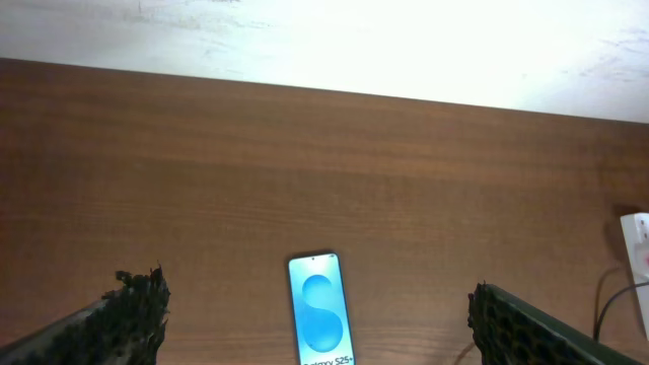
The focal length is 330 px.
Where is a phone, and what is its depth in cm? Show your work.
Location: (322, 331)
Opposite edges: (294, 315), (346, 307)
Span in pixels = √((346 − 294)² + (315 − 307)²) = 53 px
Actual span ≈ 7.4 cm
Depth = focal length × actual span / span in pixels = 330 × 7.4 / 53 = 46.1 cm
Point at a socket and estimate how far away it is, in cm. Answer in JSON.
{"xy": [634, 221], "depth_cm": 55.2}
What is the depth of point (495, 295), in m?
0.09
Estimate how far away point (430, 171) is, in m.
0.55
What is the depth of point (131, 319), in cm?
8.0
